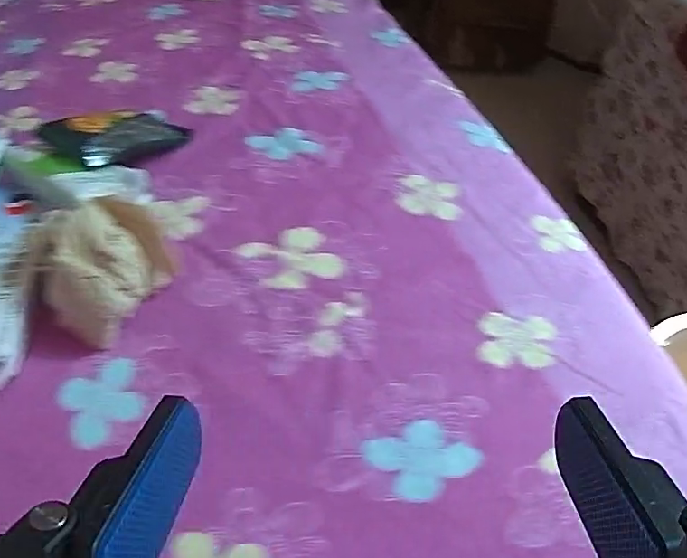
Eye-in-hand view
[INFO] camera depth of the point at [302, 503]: 19cm
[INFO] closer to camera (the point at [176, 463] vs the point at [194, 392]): the point at [176, 463]
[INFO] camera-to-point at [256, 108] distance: 37cm
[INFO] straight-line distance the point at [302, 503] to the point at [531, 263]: 18cm
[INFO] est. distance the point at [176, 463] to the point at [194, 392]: 12cm
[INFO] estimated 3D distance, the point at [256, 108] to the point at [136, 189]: 13cm
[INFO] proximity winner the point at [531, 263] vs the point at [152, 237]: the point at [152, 237]
